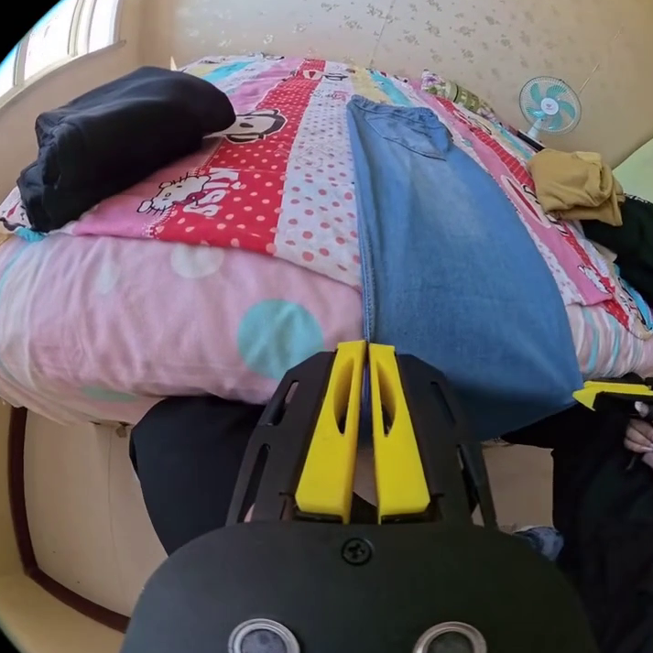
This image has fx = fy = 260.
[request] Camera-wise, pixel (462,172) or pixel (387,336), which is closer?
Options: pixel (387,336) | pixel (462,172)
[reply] pixel (387,336)
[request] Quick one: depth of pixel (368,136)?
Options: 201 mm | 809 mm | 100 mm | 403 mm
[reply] 403 mm
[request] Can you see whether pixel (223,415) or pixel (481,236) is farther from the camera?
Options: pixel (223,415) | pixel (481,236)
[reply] pixel (481,236)
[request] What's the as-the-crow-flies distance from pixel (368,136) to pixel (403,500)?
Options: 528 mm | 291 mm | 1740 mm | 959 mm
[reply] 528 mm
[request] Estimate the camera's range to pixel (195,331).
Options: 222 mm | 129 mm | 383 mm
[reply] 222 mm
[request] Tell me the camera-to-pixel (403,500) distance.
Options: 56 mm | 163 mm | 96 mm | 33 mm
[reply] 56 mm
